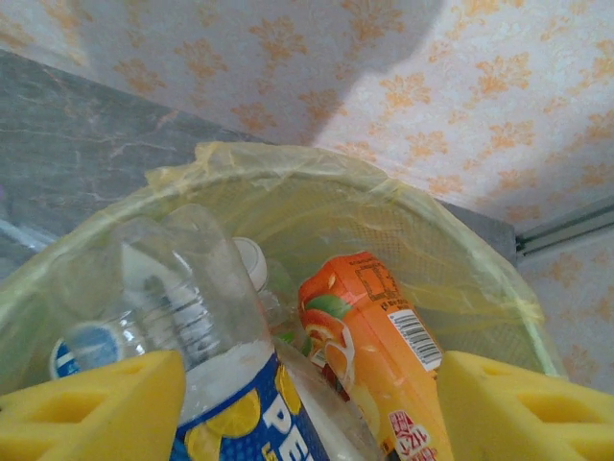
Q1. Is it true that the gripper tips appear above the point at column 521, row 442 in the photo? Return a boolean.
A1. true

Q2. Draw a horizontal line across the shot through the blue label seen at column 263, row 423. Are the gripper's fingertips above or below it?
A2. above

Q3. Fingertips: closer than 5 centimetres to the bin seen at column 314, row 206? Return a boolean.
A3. false

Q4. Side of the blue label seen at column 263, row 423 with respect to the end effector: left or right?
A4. left

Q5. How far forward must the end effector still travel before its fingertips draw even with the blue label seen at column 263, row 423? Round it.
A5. 0.01 metres

